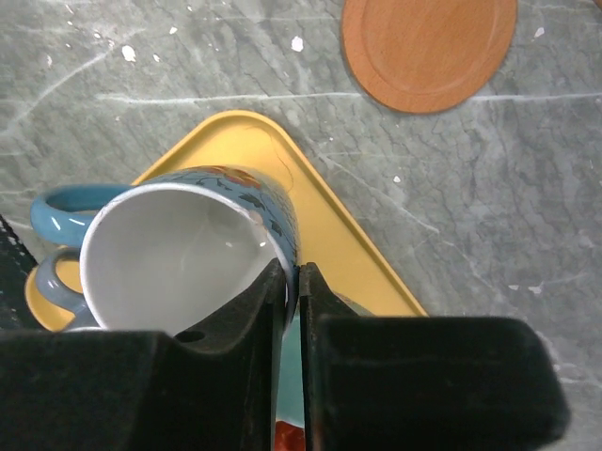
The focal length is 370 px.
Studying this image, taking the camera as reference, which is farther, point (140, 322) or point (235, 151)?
point (235, 151)

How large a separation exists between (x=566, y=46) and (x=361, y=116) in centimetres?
11.7

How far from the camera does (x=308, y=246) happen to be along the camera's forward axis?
245 mm

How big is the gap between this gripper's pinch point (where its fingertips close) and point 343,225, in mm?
94

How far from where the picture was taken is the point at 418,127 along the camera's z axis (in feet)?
0.71

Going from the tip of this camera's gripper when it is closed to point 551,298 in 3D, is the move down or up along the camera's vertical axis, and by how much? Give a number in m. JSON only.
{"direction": "down", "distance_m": 0.037}

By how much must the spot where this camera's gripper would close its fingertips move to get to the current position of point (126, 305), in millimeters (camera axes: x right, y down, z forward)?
(-72, 18, 3)

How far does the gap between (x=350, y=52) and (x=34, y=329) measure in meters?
0.30

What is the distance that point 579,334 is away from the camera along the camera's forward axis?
27.2cm

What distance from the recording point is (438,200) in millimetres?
235

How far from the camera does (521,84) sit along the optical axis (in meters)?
0.21

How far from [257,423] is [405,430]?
0.223 ft

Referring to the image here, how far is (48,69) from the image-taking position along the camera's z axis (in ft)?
0.69

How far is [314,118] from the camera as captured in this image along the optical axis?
8.56 inches

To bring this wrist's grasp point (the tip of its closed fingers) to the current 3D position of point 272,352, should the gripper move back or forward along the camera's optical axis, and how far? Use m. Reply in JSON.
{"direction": "back", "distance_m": 0.035}

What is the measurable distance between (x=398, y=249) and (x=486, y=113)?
0.10 meters

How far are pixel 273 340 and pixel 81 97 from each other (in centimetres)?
19.3

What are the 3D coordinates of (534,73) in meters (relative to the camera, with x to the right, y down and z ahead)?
(0.127, -0.084, 0.206)

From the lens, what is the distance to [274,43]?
20.3 cm

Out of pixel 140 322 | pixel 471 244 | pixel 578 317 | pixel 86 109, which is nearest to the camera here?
pixel 140 322

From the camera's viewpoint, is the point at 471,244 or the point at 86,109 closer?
the point at 86,109

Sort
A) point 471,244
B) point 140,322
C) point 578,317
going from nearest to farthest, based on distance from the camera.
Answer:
point 140,322 < point 471,244 < point 578,317

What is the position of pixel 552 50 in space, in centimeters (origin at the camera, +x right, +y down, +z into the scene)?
(13.4, -9.5, 20.1)

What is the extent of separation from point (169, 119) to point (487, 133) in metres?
0.19

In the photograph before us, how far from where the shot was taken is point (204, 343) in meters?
0.07

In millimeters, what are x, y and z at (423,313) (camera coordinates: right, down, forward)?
(79, 62, 253)

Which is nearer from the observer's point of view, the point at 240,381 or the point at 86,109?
the point at 240,381
